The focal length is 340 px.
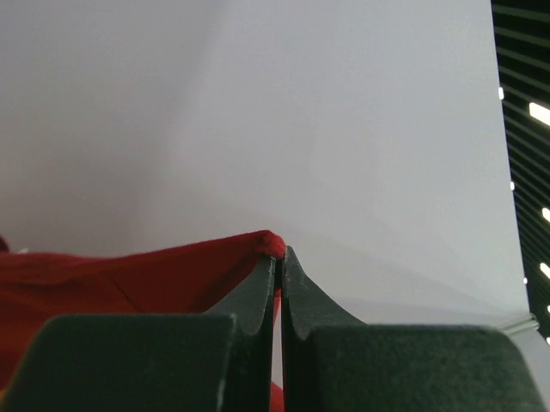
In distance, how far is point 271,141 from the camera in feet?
1.724

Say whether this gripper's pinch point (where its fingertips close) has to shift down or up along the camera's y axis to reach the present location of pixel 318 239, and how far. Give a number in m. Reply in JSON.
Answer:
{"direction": "down", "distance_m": 0.042}

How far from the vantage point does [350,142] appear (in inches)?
21.52

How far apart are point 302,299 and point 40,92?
0.508m

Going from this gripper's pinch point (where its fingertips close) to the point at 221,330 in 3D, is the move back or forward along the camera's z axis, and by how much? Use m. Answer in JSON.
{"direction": "back", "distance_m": 0.116}

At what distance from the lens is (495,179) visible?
0.638m

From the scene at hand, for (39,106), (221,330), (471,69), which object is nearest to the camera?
(221,330)

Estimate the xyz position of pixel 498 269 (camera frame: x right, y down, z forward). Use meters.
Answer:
(0.524, 0.147, 0.801)

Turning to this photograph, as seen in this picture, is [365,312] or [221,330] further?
[365,312]

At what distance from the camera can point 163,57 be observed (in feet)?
1.425

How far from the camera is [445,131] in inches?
22.00

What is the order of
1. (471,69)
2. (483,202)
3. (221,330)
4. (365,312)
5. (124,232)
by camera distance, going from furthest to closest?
(365,312), (483,202), (124,232), (471,69), (221,330)

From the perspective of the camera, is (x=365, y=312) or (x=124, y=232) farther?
(x=365, y=312)

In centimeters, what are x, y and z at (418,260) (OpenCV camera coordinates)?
(30.7, 11.6, 74.2)

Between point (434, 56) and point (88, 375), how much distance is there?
564mm

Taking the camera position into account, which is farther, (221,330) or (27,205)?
(27,205)

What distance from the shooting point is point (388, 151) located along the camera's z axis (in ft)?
1.857

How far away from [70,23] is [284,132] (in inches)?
11.94

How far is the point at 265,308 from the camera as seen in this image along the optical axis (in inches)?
3.29

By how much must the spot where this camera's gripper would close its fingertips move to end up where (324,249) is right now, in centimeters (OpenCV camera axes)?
(8.9, 6.3, 53.2)

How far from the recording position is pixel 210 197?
1.878 feet

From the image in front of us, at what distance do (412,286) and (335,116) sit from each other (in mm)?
488

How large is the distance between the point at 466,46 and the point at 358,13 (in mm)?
174

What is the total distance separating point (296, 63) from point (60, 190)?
0.416 meters

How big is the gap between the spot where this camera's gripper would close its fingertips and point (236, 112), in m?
0.383

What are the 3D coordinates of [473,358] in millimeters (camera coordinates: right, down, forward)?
(18, 14, 31)

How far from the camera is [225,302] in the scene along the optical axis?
3.39 inches
